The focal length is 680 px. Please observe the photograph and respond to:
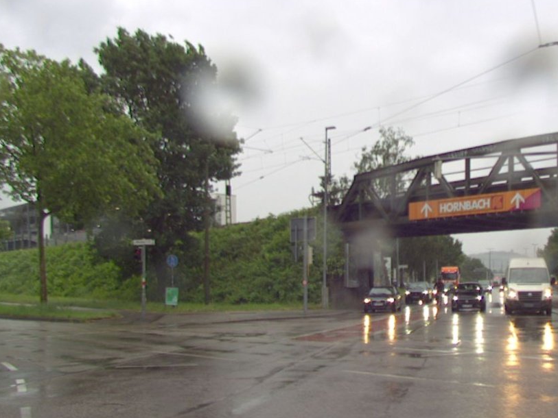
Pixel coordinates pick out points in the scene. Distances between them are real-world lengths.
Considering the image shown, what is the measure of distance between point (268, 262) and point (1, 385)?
30949 millimetres

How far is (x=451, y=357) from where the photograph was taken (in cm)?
1367

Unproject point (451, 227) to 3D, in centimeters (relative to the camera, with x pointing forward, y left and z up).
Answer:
(4185, -1077, -108)

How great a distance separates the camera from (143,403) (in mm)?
29586

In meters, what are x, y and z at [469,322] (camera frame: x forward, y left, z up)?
(33.80, -9.72, -5.60)

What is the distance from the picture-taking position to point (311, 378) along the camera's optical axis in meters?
11.0

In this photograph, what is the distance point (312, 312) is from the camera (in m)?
37.5

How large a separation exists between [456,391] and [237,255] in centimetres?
3857

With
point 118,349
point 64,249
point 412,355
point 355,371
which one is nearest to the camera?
point 355,371

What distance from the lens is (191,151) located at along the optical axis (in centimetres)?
4389

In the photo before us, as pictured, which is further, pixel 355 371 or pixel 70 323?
pixel 70 323

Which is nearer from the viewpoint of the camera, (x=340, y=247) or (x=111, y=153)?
(x=111, y=153)

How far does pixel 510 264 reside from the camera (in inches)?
1215

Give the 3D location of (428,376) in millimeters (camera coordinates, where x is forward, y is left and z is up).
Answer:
(10757, -2432, -2643)

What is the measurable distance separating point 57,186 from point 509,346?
24.5 m

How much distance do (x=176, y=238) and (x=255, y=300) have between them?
10.9 meters

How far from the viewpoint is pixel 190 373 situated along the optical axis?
12.1 meters

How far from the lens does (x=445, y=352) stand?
15031 millimetres

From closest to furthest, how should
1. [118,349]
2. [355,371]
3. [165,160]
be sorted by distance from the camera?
[355,371] → [118,349] → [165,160]

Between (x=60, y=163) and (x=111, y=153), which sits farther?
(x=111, y=153)

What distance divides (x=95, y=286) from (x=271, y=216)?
61.2 feet

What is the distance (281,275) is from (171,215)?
767 cm

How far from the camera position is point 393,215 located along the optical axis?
42891 millimetres
